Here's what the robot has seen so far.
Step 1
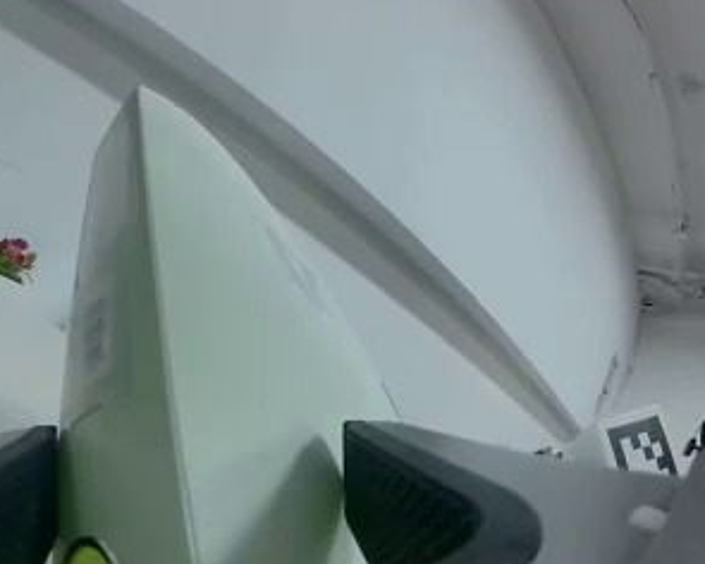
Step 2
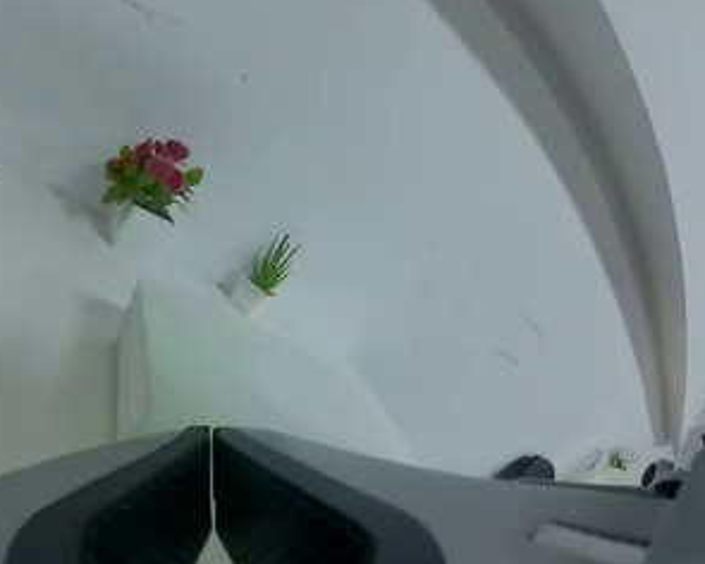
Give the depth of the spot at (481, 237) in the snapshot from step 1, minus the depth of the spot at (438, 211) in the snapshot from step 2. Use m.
0.81 meters
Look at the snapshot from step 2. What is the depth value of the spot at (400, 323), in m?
0.76 meters
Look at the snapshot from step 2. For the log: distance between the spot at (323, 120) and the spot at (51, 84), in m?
0.40 meters
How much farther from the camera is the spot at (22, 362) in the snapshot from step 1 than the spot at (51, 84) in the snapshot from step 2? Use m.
0.16 meters
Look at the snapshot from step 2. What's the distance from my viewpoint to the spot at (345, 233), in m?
0.62 meters
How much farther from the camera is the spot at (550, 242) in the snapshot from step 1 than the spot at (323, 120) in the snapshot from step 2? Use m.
1.46 meters
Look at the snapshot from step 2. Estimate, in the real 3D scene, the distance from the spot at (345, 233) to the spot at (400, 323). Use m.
0.24 meters
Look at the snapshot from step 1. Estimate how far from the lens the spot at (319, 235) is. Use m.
1.20 meters
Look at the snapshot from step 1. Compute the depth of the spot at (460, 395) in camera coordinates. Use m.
1.93 meters
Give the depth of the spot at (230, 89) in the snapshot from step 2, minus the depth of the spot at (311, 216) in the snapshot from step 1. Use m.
-0.72 meters
